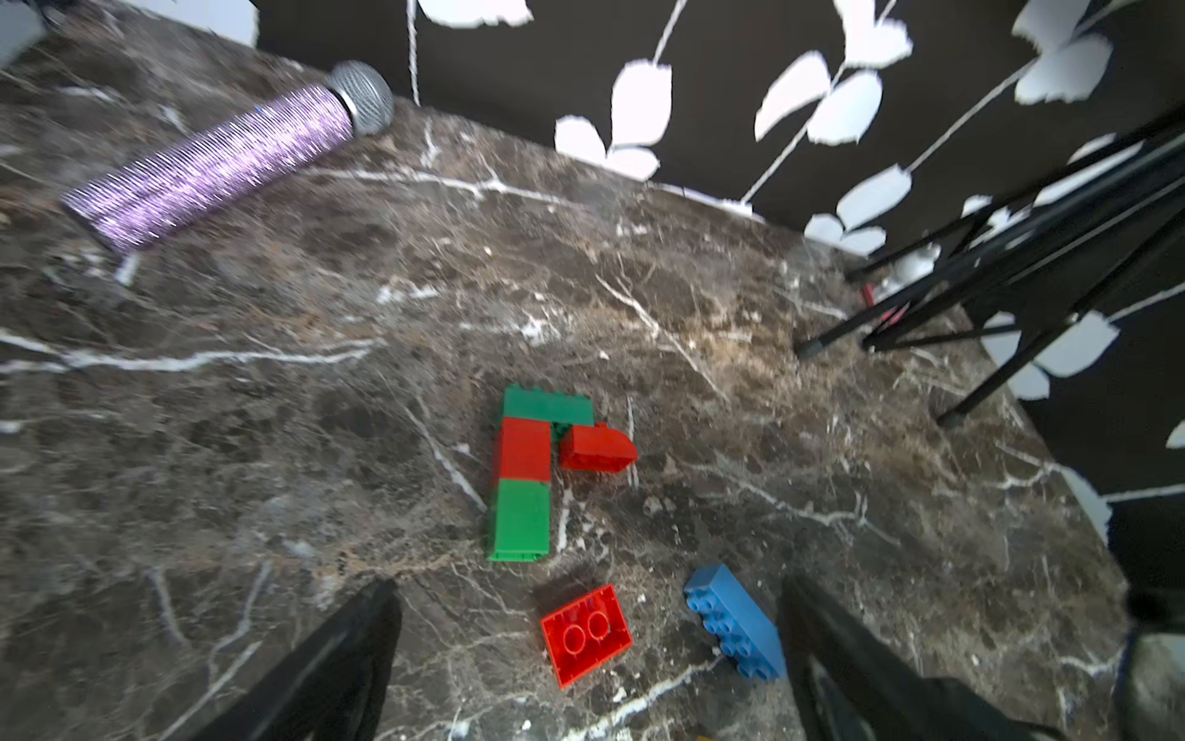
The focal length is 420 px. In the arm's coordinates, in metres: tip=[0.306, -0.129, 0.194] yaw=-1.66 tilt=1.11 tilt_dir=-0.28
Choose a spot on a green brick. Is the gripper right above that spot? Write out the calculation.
Green brick: at (520, 507)
Where the gripper would land: (467, 638)
Offset right in the picture: about 0.016 m
Offset up in the picture: about 0.060 m
Picture right, in the arm's axes = (cos(yaw), sin(yaw)) = (cos(-1.66), sin(-1.66)) = (-0.089, -0.996)
Picture up, in the arm's axes = (-sin(yaw), cos(yaw)) = (0.996, -0.089)
Move = offset right * picture right + offset up * picture up = 0.016 * (-0.089, -0.996) + 0.060 * (0.996, -0.089) = (0.058, -0.021) m
Target = tip + move = (0.306, -0.129) + (0.058, -0.021) = (0.364, -0.150) m
Distance to move = sqrt(0.058^2 + (-0.021)^2) = 0.062 m
Lined up (within 0.02 m)? 0.062 >= 0.02, so no
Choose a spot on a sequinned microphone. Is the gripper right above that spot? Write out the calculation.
Sequinned microphone: at (162, 191)
Where the gripper would land: (467, 638)
Offset right in the picture: about -0.228 m
Offset up in the picture: about 0.218 m
Picture right, in the arm's axes = (cos(yaw), sin(yaw)) = (cos(-1.66), sin(-1.66)) = (-0.089, -0.996)
Picture up, in the arm's axes = (-sin(yaw), cos(yaw)) = (0.996, -0.089)
Move = offset right * picture right + offset up * picture up = -0.228 * (-0.089, -0.996) + 0.218 * (0.996, -0.089) = (0.237, 0.208) m
Target = tip + move = (0.306, -0.129) + (0.237, 0.208) = (0.543, 0.079) m
Distance to move = sqrt(0.237^2 + 0.208^2) = 0.315 m
Lined up (within 0.02 m)? 0.315 >= 0.02, so no
